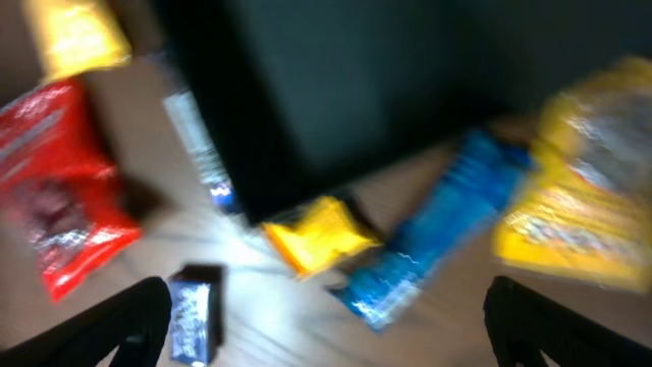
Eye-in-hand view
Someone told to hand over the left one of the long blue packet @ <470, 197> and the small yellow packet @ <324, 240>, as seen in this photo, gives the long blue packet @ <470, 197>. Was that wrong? yes
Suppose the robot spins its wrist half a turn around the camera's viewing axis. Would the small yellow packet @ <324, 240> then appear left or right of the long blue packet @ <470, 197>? right
